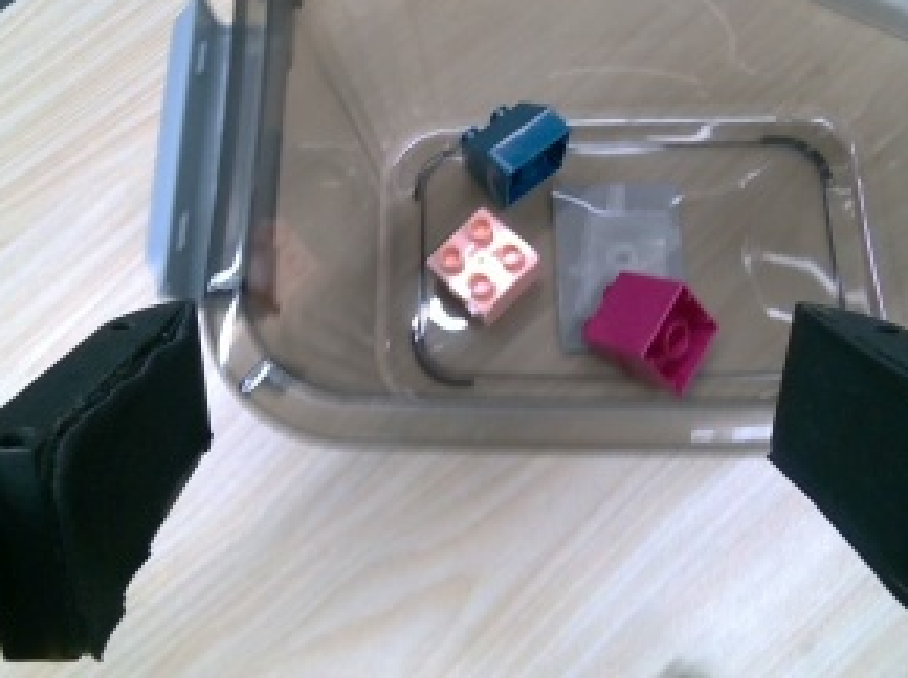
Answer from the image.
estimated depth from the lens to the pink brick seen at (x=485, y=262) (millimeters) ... 264
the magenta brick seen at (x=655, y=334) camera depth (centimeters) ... 24
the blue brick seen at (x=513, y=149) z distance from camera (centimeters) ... 26
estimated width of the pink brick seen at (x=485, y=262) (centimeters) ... 3
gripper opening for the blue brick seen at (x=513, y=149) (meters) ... 0.04
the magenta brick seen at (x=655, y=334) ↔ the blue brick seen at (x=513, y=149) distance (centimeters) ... 9
